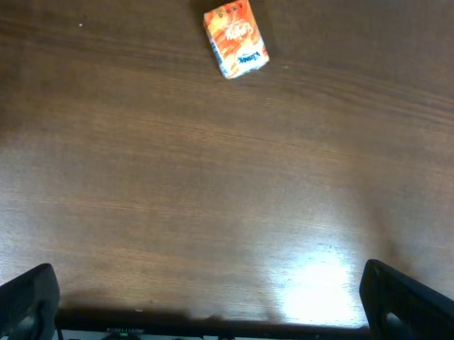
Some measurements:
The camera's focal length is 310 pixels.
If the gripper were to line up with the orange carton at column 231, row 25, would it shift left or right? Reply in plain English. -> Going by the photo, right.
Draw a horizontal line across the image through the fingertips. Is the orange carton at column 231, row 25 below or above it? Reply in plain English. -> The orange carton at column 231, row 25 appears above the fingertips in the image.
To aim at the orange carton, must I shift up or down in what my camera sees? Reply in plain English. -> Up, in its own frame.
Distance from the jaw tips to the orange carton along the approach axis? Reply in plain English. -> Approx. 0.305 m.
